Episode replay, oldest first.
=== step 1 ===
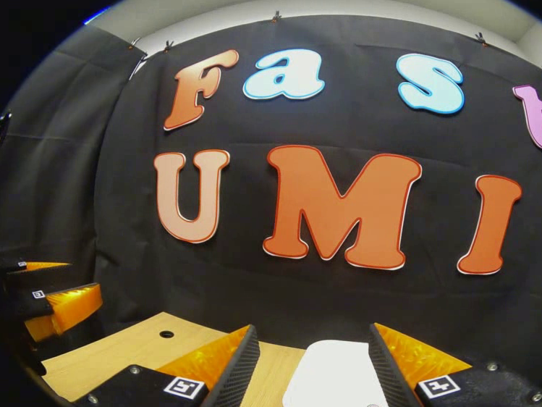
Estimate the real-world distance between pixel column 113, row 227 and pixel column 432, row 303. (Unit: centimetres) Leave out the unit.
104.5
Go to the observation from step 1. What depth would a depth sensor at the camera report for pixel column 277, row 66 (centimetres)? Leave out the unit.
58.5
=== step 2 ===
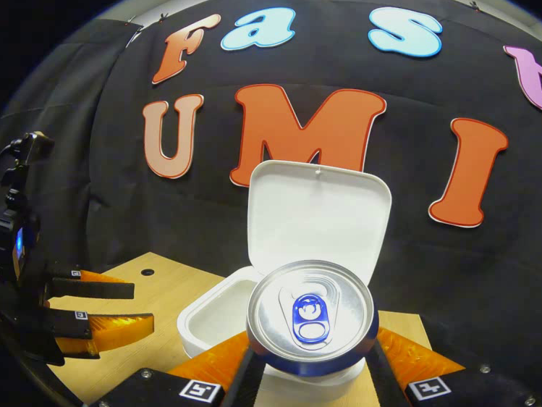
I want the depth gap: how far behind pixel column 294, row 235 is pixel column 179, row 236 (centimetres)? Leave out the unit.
45.6
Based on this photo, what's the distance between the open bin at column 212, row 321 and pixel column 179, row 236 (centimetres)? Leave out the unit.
57.5
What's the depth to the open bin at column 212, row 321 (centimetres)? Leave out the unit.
25.4
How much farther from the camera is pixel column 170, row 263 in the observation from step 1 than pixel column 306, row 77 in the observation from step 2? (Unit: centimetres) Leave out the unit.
28.4
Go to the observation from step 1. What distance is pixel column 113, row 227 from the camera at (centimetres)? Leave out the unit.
67.3
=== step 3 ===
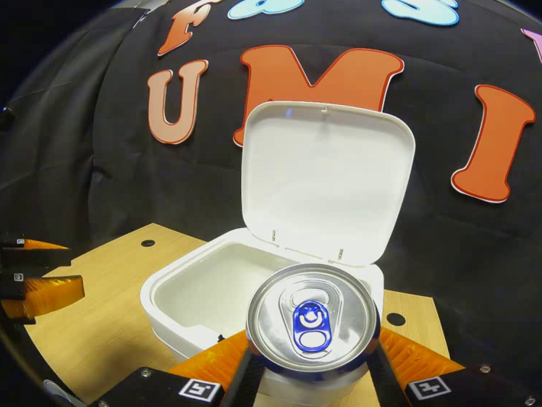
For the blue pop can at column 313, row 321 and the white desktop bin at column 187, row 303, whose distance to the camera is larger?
white desktop bin
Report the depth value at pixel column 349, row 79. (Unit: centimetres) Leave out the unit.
37.9
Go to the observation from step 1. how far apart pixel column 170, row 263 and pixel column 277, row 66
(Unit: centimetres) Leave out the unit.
79.9
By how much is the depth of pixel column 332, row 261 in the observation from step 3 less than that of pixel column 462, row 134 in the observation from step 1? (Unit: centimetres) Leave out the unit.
15.0
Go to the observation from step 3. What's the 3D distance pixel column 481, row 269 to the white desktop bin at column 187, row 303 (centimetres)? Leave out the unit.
65.3
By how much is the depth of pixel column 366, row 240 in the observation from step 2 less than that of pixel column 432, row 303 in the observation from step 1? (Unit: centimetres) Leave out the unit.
18.6
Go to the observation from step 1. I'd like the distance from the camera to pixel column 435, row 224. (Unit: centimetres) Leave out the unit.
45.6
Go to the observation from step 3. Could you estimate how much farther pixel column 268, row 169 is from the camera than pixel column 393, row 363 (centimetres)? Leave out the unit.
19.9
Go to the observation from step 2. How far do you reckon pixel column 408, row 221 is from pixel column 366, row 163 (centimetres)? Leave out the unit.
18.6
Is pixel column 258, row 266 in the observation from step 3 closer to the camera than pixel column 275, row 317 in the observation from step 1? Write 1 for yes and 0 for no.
1
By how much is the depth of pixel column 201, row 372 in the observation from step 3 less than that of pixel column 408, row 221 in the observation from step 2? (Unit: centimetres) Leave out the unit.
39.6
